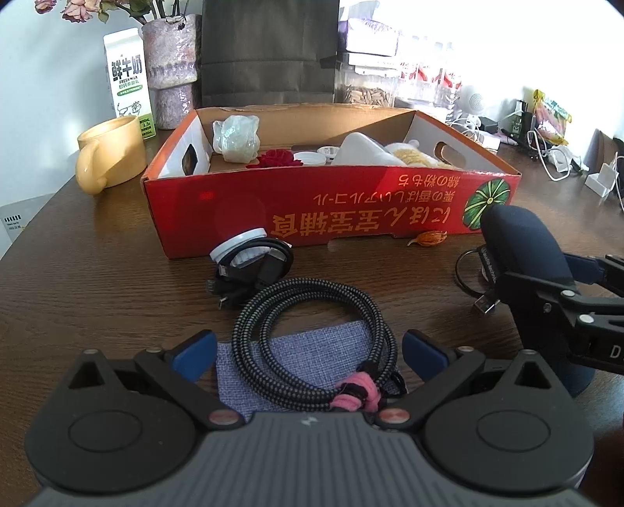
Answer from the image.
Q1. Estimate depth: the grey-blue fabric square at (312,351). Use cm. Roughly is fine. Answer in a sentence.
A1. I'd say 16 centimetres.

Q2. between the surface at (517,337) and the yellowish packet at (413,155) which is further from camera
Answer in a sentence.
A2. I'd go with the yellowish packet at (413,155).

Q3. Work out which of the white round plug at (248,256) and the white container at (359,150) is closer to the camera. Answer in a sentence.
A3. The white round plug is nearer.

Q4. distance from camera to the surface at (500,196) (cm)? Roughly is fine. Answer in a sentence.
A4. I'd say 23 centimetres.

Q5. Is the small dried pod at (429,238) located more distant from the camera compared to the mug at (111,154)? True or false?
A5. false

